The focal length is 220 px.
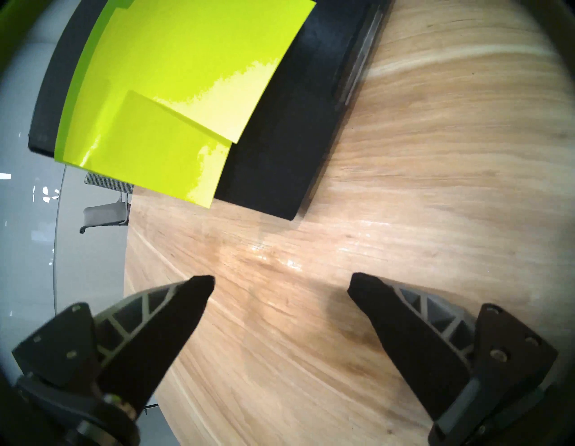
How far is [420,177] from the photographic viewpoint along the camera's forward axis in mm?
101

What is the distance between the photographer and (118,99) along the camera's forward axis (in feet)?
0.271

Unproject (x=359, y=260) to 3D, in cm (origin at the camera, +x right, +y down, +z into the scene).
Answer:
(4.1, 2.2, 11.9)

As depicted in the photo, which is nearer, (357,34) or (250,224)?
(357,34)

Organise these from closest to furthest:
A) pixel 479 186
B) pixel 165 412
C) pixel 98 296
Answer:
pixel 479 186 → pixel 165 412 → pixel 98 296

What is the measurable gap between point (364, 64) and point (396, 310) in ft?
0.473

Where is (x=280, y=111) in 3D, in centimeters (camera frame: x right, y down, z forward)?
(-0.3, -5.7, 11.0)

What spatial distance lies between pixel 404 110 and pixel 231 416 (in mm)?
289

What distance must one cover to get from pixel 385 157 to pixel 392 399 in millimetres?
127

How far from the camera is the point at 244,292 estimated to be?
0.620 feet

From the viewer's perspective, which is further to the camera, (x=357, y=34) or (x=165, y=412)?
(x=165, y=412)

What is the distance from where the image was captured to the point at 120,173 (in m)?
0.094

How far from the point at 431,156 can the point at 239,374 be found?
0.220 meters

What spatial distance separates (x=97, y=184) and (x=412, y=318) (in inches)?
41.88

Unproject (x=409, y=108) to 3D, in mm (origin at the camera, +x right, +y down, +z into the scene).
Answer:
(66, -60, 107)

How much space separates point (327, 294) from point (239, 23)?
5.82 inches

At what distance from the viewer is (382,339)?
3.27 inches

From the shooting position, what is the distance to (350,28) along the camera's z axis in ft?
0.344

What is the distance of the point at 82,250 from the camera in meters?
1.889

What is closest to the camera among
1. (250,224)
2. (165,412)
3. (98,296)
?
(250,224)

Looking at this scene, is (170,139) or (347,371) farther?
(347,371)

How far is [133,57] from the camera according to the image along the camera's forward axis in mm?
78

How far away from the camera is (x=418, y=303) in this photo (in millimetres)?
75
